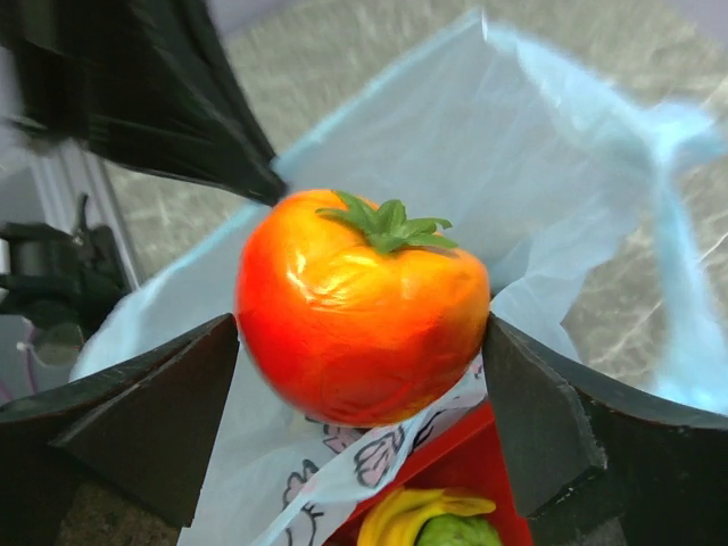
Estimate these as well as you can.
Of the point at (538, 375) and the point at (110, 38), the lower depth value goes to the point at (538, 375).
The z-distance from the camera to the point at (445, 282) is 4.9 in.
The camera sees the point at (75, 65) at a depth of 6.5 in.
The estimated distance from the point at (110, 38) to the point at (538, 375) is 7.0 in.
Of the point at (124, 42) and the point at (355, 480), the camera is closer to the point at (124, 42).
